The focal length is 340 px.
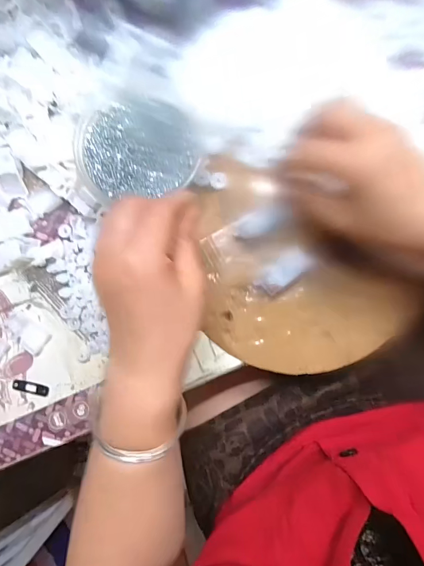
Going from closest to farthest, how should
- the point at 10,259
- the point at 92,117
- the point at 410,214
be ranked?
the point at 410,214 → the point at 92,117 → the point at 10,259

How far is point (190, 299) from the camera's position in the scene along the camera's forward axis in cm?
21.7

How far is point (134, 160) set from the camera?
0.957ft

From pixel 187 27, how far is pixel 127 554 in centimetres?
41.9

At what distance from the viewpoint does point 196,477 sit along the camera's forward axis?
414mm

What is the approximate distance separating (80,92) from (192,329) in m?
0.25

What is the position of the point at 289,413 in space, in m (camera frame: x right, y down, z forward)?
(0.088, 0.148, 0.385)

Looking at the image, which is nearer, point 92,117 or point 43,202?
point 92,117

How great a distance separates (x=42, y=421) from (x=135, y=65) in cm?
33.8

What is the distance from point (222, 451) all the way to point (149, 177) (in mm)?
310

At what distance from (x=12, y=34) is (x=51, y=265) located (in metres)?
0.22

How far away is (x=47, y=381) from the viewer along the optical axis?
12.94 inches

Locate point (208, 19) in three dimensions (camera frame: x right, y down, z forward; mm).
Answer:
(-3, -242, 313)

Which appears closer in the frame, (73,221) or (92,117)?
(92,117)

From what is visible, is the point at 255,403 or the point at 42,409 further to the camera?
the point at 255,403

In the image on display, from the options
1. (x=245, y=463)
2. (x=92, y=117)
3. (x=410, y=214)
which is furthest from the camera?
(x=245, y=463)

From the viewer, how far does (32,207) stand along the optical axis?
1.096 ft

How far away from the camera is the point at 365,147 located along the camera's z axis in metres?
0.21

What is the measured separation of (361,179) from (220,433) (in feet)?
1.02

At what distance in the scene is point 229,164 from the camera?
325 mm

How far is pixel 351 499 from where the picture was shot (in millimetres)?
205

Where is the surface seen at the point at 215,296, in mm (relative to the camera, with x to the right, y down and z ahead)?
(4, 13, 321)

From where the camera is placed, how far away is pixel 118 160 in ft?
0.95
